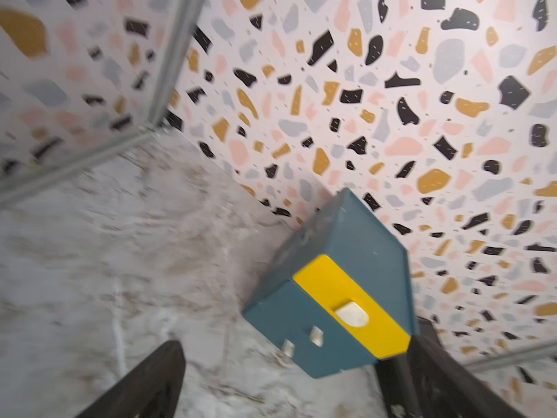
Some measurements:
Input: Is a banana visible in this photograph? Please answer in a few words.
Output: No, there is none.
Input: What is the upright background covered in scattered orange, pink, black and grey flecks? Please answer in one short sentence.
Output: It is a wall with a terrazzo-style pattern.
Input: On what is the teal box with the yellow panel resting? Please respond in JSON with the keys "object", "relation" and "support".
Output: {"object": "teal box with yellow panel", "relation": "on", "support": "grey marbled surface"}
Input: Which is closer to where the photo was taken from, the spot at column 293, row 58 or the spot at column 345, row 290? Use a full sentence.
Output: When the spot at column 293, row 58 and the spot at column 345, row 290 are compared by distance to the camera, the closer is the spot at column 345, row 290.
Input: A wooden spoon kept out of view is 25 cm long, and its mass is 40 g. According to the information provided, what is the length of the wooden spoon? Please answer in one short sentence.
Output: The wooden spoon is 25 cm long.
